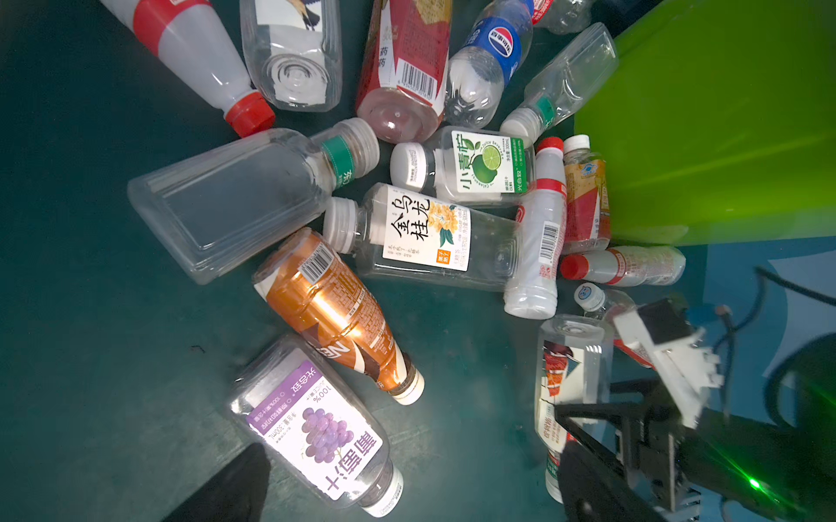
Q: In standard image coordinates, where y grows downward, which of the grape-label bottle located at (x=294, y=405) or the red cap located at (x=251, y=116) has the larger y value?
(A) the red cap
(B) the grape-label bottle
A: (B) the grape-label bottle
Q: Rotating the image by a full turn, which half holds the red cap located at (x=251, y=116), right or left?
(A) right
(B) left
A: (B) left
